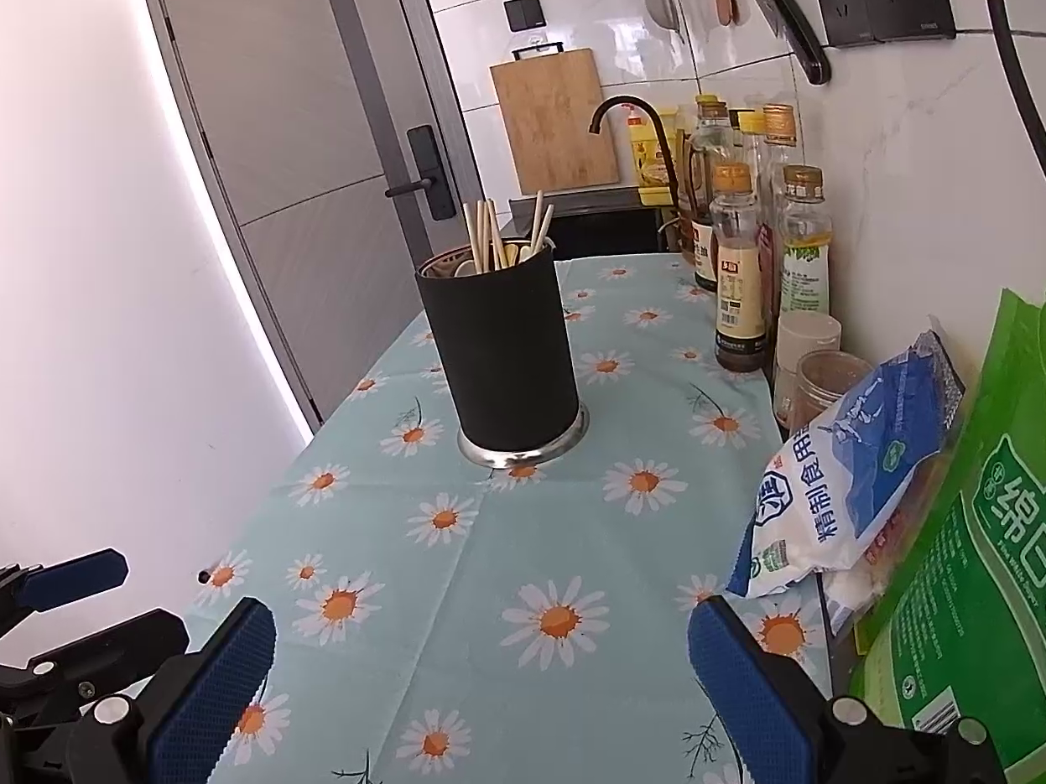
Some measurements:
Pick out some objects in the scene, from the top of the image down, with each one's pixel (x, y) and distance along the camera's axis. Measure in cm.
1. wooden cutting board: [548, 103], 102.8 cm
2. glass sauce bottle: [751, 122], 37.4 cm
3. glass sauce bottle: [710, 142], 51.0 cm
4. glass sauce bottle: [783, 150], 33.3 cm
5. glass sauce bottle: [805, 226], 31.4 cm
6. glass sauce bottle: [741, 334], 43.5 cm
7. black utensil holder: [501, 340], 37.1 cm
8. glass jar: [823, 377], 28.9 cm
9. blue white salt bag: [829, 491], 25.1 cm

